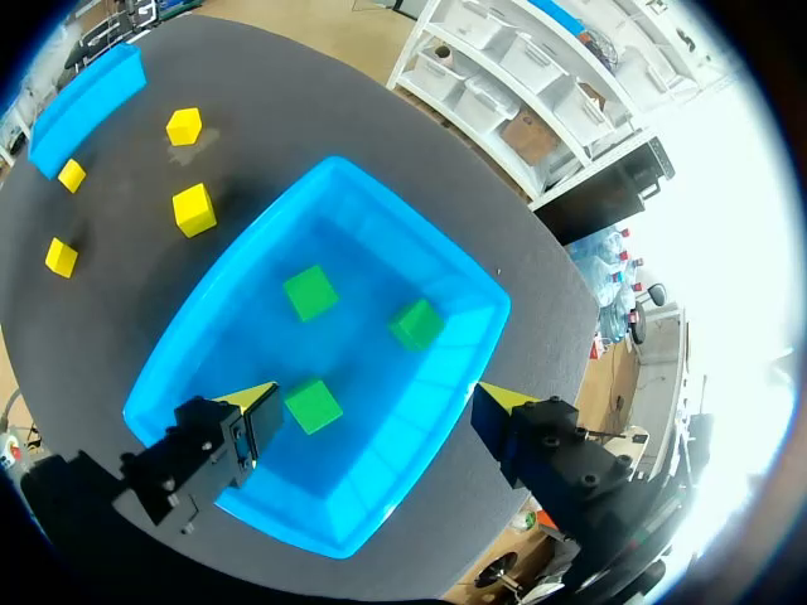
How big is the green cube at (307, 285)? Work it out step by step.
True size ≈ 3.0 cm
Endpoints: (300, 272), (321, 311)
Size in pixels = √((321 - 300)² + (311 - 272)²) = 44 px
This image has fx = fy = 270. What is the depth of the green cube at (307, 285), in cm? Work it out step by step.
Distance from the camera = focal length × true size / size in pixels = 270 × 3.0 / 44 = 18.4 cm
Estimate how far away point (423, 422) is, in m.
0.161
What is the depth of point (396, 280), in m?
0.225
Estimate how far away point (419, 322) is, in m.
0.192
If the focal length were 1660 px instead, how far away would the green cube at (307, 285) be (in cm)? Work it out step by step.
Distance from the camera = focal length × true size / size in pixels = 1660 × 3.0 / 44 = 113.2 cm
